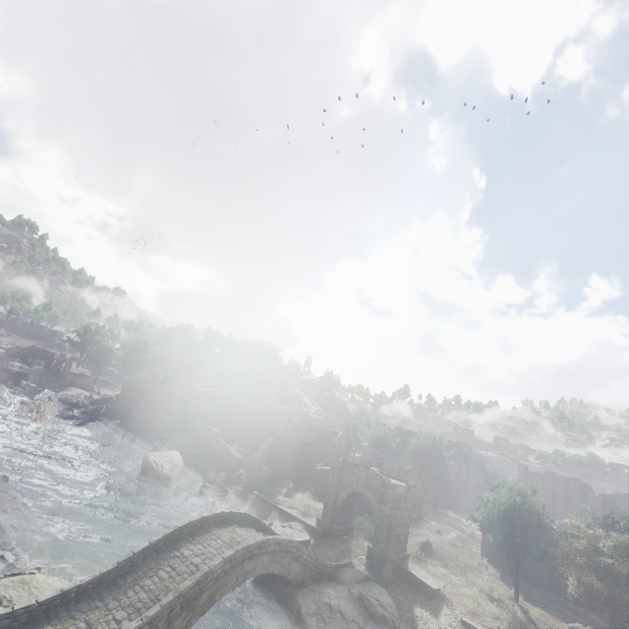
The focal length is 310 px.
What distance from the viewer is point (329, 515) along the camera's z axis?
96.4 feet

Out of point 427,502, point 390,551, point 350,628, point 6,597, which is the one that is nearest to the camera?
point 6,597

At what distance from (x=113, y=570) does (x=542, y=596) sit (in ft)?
118

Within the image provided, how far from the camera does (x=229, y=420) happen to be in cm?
5684

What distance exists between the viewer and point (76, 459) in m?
35.5

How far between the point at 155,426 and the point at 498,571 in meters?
45.6

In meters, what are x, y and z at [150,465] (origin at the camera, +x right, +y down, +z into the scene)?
(-16.63, 15.33, 31.95)

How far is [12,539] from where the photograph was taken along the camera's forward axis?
17406 millimetres

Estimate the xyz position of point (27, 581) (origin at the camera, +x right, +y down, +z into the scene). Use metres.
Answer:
(-12.64, 11.73, 13.83)

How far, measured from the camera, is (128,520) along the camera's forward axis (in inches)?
1022

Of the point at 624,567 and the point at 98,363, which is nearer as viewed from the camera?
the point at 624,567

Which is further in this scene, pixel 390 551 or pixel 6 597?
pixel 390 551

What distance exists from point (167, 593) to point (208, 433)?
1297 inches

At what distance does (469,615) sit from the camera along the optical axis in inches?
862

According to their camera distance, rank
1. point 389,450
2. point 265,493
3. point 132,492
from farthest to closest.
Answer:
point 389,450 → point 265,493 → point 132,492

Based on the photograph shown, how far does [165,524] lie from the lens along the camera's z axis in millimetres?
27172

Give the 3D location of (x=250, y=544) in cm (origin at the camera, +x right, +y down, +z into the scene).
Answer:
(-325, 1165, 1590)

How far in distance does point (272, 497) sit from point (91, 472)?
19313 mm

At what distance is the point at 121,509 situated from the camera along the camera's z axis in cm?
2742

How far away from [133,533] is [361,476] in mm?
19086

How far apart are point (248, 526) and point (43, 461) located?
25719 millimetres

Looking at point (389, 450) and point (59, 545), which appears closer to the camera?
point (59, 545)

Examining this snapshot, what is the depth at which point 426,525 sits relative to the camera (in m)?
42.5
